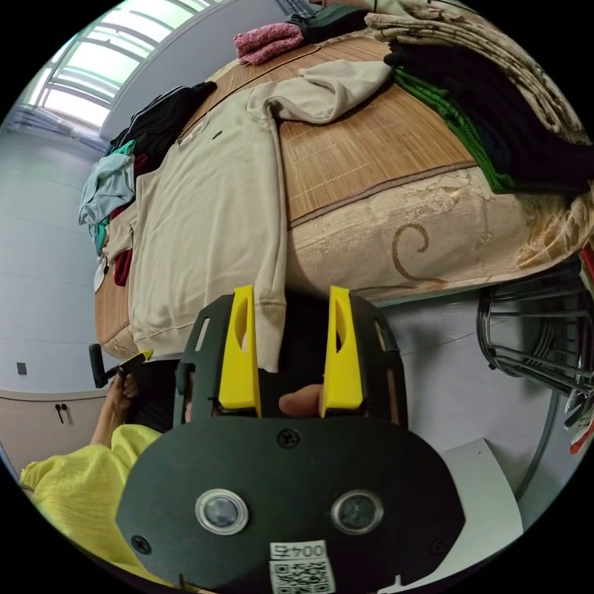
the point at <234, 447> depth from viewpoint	1.7 inches
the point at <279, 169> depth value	11.5 inches
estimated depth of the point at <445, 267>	9.9 inches
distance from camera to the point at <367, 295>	13.0 inches
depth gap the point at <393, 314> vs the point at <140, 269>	10.5 inches
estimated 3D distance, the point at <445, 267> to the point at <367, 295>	5.8 inches
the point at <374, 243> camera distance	9.5 inches
